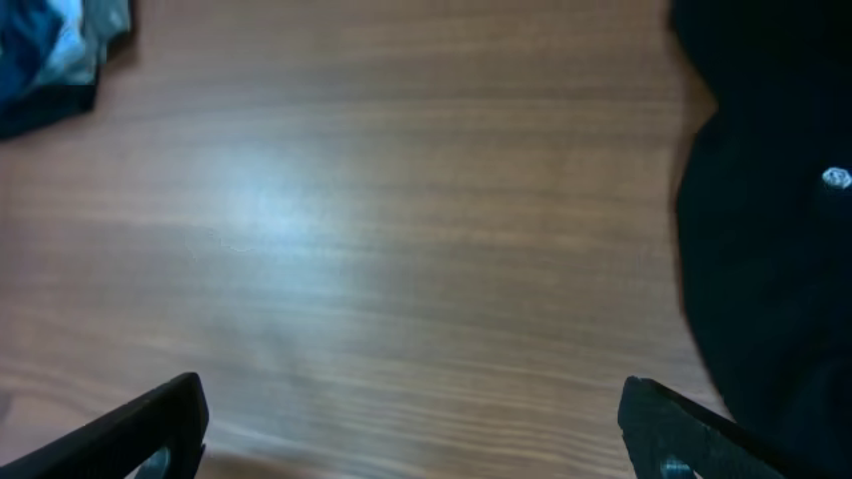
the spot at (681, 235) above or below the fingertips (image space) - above
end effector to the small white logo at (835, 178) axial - 0.28 m
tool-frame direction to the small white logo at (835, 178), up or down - down
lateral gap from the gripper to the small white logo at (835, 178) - 0.34 m right
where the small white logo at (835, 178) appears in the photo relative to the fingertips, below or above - above
